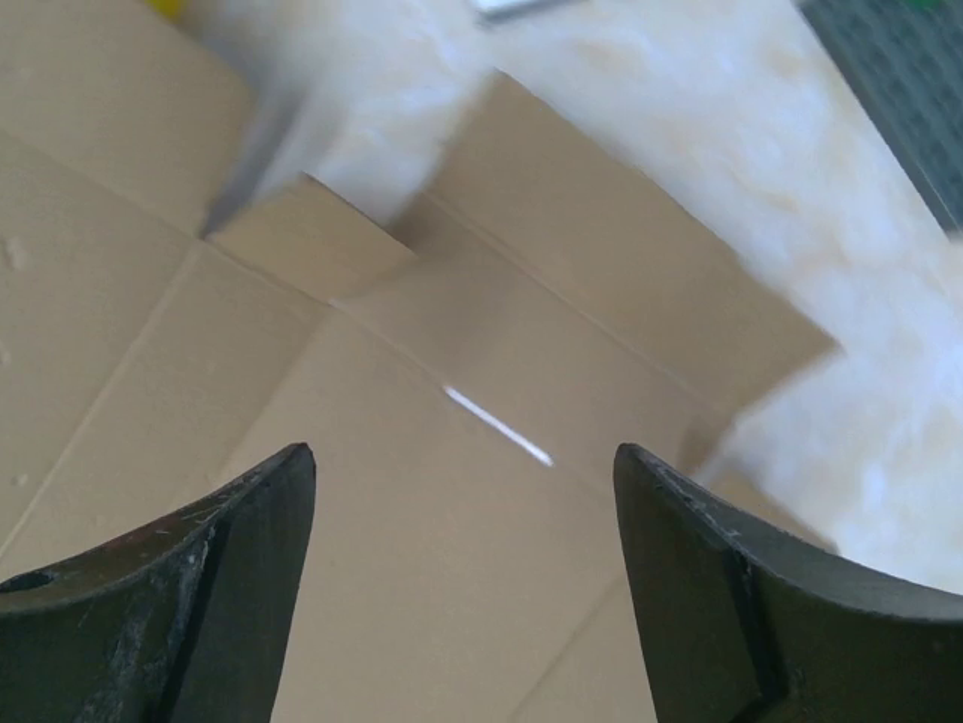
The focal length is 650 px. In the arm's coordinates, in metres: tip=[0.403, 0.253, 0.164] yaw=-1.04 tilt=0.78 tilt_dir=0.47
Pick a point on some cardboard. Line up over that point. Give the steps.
Cardboard: pixel (94, 357)
Going straight down, the gripper lands at: (449, 382)
Gap right in the image: about -0.153 m
Gap up in the image: about 0.011 m
Image right, in the arm's axes = (cos(yaw), sin(yaw)) = (cos(-1.04), sin(-1.04)) = (0.506, -0.862)
Image up, in the arm's axes = (-sin(yaw), cos(yaw)) = (0.862, 0.506)
Move = gap right * image right + gap up * image up = -0.153 * (0.506, -0.862) + 0.011 * (0.862, 0.506) = (-0.068, 0.137) m
Goal = tip + move = (0.403, 0.253) + (-0.068, 0.137) = (0.335, 0.390) m
Distance to move = sqrt((-0.068)^2 + 0.137^2) = 0.153 m
Lined up already (within 0.02 m)? 0.153 >= 0.02, so no
